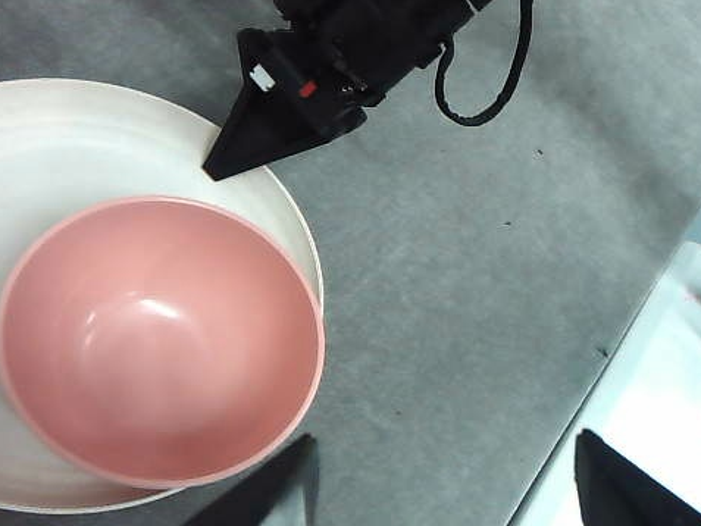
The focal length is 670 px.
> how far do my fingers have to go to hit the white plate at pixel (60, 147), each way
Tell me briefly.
Should be 183 millimetres left, 24 millimetres up and 214 millimetres forward.
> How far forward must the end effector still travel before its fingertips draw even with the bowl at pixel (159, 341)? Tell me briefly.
171 millimetres along the approach axis.
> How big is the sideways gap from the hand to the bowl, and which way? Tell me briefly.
132 millimetres left, roughly.
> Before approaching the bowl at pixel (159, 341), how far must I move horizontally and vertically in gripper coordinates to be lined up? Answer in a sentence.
To line the gripper up with the bowl at pixel (159, 341) in its own frame, it should move 132 millimetres left and 56 millimetres down.
